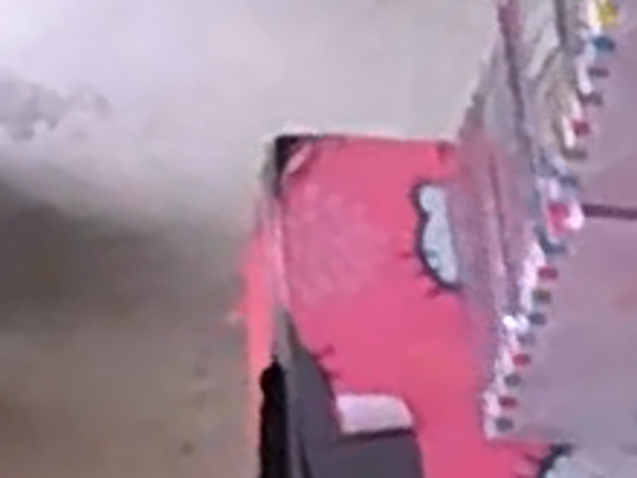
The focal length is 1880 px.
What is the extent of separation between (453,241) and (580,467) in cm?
11.8

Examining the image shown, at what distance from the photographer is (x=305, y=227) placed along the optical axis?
0.743 m

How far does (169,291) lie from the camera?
1925 millimetres

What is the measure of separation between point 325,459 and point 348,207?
0.125m

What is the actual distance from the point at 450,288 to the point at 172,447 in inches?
42.65

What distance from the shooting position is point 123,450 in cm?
177.4

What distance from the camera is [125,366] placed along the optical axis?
6.069 ft

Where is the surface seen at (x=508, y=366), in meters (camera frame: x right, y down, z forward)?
(0.064, 0.043, 0.652)

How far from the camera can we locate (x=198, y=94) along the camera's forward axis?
209.3 centimetres

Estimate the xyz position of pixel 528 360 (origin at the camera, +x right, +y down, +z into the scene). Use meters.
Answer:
(0.070, 0.041, 0.644)

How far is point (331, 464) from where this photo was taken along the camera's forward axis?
661 millimetres

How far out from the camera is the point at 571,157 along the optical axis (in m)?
0.585

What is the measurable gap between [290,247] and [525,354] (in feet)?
0.421

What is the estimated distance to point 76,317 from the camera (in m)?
1.886

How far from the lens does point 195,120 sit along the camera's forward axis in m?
2.072

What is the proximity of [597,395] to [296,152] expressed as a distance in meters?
0.170

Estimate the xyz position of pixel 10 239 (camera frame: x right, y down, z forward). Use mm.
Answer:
(-326, 0, 1974)
